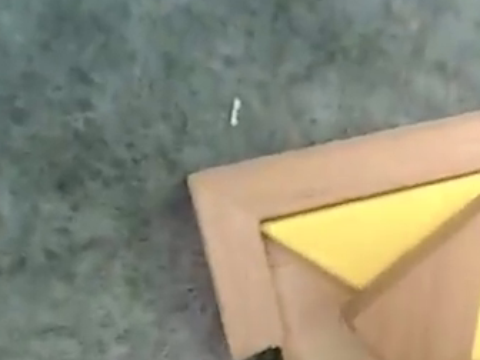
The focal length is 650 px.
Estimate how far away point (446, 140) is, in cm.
12.4
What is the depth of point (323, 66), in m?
0.124
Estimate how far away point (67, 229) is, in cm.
11.9
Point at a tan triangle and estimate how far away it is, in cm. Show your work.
Location: (412, 316)
Opposite edges: (354, 296), (476, 319)
Apparent span = sqrt((476 - 354)^2 + (319 - 296)^2) = 124 px
True span ≈ 2.6 cm
Depth = focal length * true span / apparent span = 650 * 2.6 / 124 = 13.6 cm
